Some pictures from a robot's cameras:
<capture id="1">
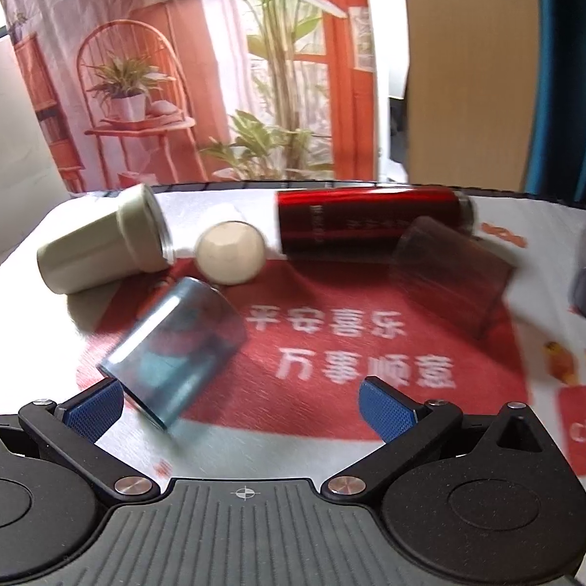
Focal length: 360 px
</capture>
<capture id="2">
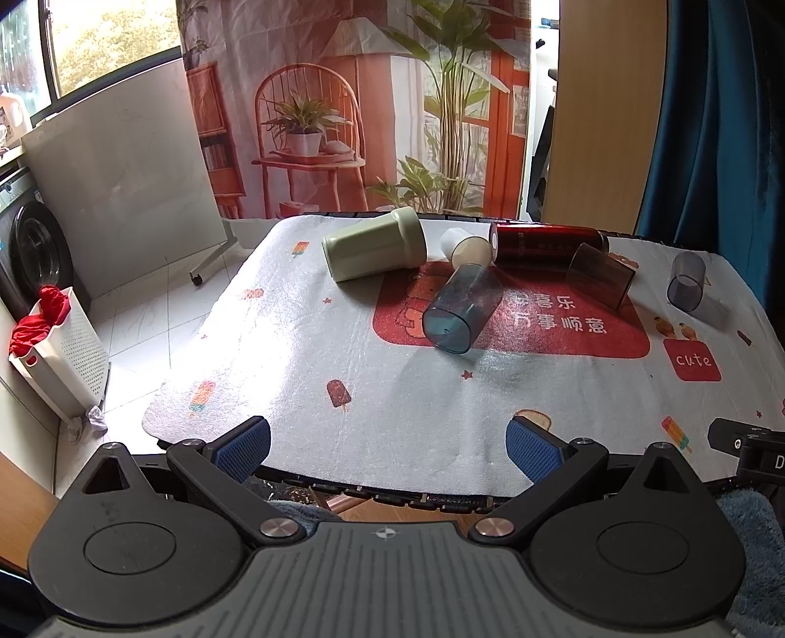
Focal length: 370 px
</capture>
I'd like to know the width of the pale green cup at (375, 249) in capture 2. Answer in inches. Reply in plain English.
Approximately 3.1 inches.
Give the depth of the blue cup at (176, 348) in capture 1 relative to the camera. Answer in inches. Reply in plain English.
Somewhere near 8.5 inches.
